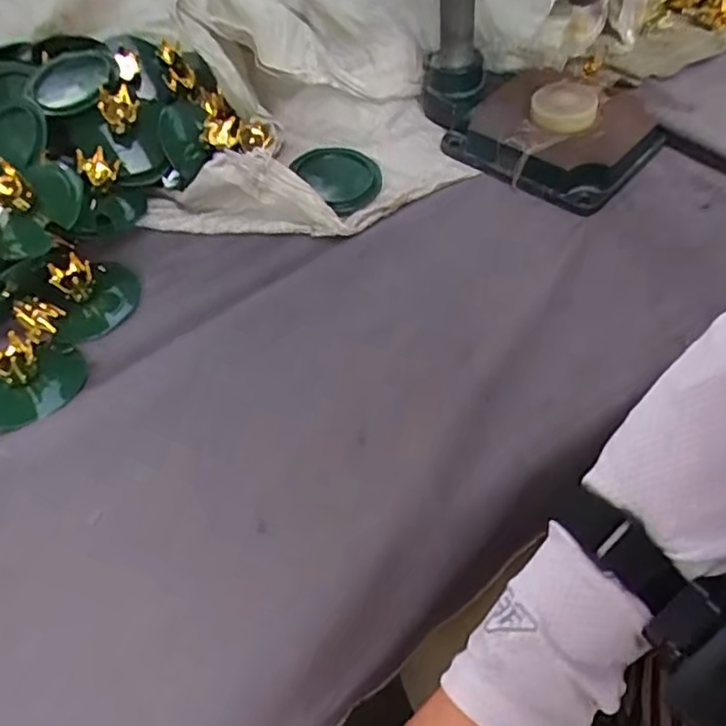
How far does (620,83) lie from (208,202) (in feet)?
1.193

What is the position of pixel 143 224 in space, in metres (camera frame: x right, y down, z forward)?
(-0.183, -0.116, 0.502)

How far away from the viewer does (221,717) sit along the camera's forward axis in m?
0.300

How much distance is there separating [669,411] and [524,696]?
0.141 metres

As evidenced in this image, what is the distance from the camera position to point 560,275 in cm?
41.5

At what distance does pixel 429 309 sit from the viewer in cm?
42.5

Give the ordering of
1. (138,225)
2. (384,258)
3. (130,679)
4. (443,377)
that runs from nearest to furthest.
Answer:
(130,679), (443,377), (384,258), (138,225)

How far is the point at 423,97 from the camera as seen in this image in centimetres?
54.9

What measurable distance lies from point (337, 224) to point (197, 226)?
0.399 ft

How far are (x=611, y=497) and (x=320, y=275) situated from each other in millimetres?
255

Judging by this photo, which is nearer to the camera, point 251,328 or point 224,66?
point 251,328

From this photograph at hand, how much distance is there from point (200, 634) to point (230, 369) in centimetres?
15.9

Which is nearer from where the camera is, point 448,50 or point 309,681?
point 309,681

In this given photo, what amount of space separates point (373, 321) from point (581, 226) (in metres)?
0.168

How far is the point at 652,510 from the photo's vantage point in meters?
0.262

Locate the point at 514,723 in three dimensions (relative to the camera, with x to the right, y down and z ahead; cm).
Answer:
(6.5, 15.4, 25.8)

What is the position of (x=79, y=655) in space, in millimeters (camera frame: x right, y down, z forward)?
(-144, 149, 305)

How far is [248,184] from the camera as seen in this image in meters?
0.460

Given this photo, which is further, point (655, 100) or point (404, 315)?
point (655, 100)

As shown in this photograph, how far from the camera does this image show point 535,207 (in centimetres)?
47.1

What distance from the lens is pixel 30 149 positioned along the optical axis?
44.1 cm

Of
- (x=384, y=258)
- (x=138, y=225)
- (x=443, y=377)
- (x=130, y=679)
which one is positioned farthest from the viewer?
(x=138, y=225)

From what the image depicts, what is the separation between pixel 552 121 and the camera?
1.502ft
